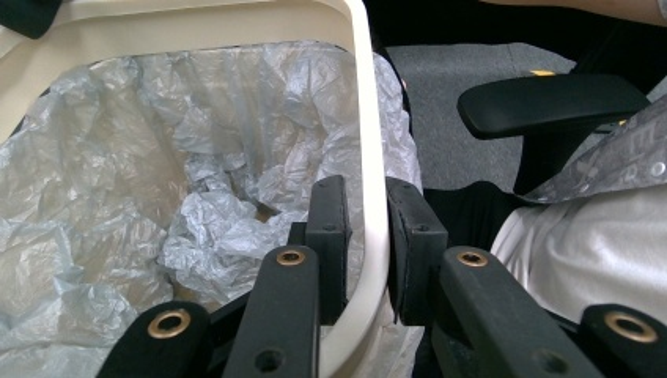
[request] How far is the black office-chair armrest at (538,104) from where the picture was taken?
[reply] Around 17.3 in.
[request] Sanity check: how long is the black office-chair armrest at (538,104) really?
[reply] Around 9.7 in.
